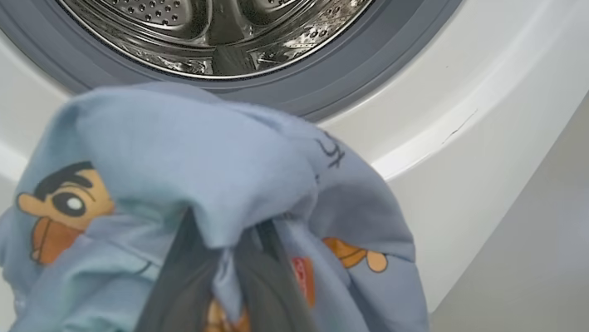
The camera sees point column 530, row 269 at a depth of 65.3 cm.
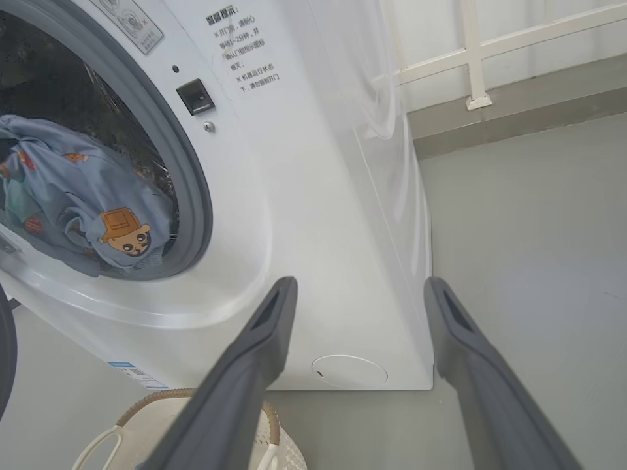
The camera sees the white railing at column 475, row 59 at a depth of 78.3 cm.
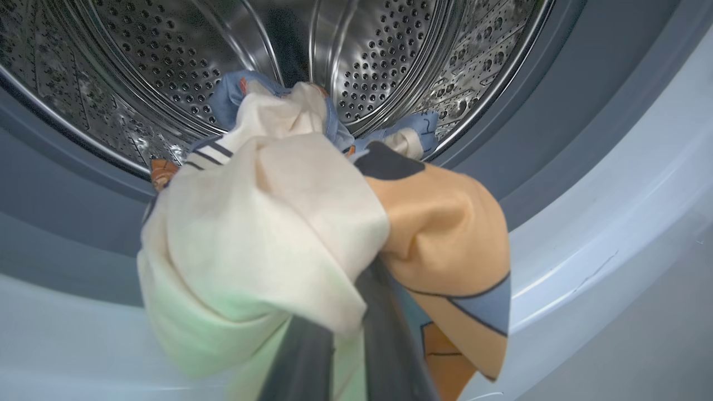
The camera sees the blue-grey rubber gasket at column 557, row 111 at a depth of 13.2 cm.
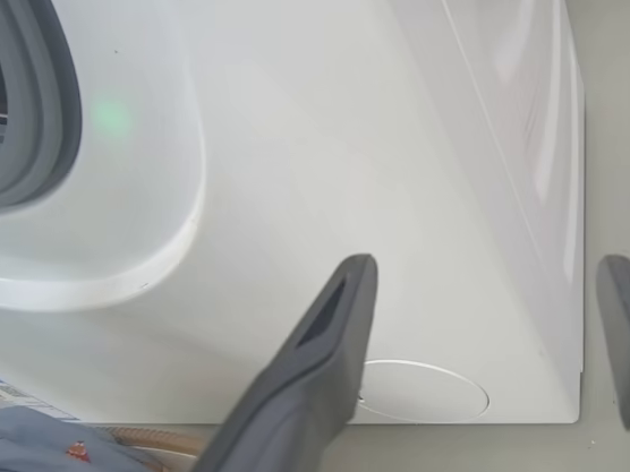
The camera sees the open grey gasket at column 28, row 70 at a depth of 26.3 cm.
